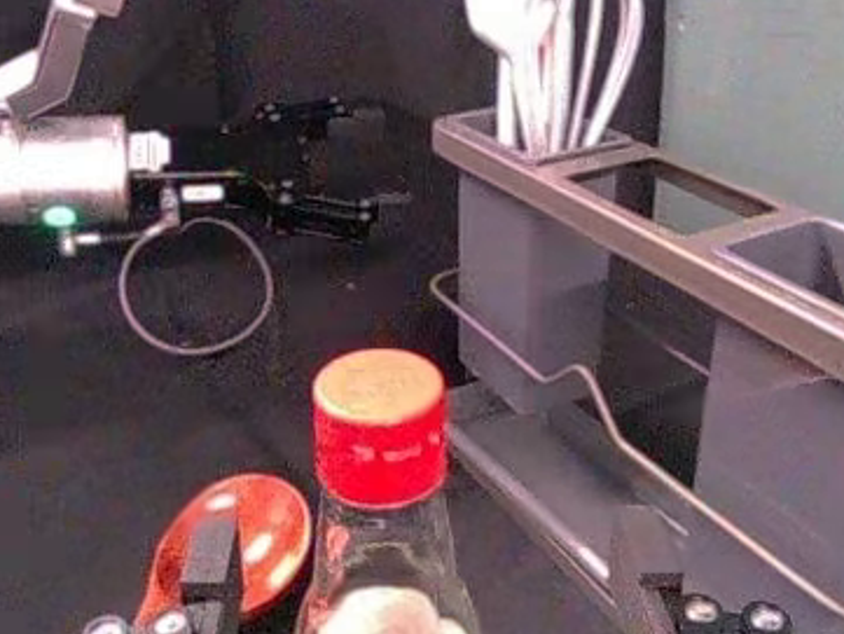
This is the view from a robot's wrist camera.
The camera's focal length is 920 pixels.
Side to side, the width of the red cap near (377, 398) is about 2.7 centimetres.
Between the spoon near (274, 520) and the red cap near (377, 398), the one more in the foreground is the red cap.
